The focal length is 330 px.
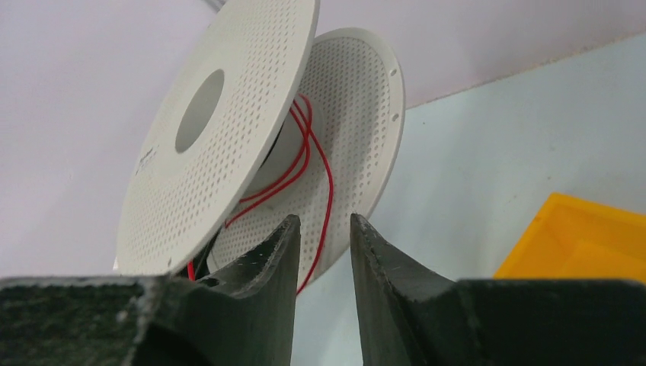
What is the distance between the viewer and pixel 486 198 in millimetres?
484

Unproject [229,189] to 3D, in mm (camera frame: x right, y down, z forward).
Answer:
(-35, 2, 120)

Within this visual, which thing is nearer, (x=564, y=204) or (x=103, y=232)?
(x=564, y=204)

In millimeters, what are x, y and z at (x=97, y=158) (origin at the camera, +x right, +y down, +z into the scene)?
(-429, -47, 609)

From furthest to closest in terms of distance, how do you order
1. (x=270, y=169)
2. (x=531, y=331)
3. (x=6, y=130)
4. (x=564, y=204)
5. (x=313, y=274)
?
1. (x=6, y=130)
2. (x=564, y=204)
3. (x=270, y=169)
4. (x=313, y=274)
5. (x=531, y=331)

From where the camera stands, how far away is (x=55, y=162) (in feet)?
1.869

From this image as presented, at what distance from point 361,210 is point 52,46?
27.84 inches

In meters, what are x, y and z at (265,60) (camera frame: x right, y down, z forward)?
(-0.026, -0.053, 0.140)

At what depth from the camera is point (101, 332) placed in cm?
3.1

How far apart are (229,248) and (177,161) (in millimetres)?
76

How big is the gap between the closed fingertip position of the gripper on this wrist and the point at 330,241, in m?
0.013

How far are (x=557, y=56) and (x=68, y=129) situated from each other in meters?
0.870

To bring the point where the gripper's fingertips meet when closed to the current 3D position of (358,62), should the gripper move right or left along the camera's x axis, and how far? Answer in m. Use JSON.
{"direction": "right", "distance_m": 0.020}

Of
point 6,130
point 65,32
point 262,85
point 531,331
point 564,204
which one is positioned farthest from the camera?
point 65,32

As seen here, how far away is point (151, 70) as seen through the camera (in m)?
0.680

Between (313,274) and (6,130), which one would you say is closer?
(313,274)

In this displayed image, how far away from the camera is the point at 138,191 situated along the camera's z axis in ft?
0.689

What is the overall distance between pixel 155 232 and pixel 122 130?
0.588m

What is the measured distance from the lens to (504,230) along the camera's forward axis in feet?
1.424

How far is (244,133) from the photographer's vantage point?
0.128 metres

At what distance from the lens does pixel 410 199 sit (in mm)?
596

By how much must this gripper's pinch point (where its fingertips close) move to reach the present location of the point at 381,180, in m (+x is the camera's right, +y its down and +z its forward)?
(0.026, -0.019, 0.003)

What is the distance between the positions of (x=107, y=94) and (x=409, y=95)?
2.086 feet

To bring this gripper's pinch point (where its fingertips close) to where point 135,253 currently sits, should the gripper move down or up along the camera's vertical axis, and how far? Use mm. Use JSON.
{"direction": "down", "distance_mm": 19}

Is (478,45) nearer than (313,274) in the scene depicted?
No

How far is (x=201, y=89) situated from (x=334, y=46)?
0.294 ft

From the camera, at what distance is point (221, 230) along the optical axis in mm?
240
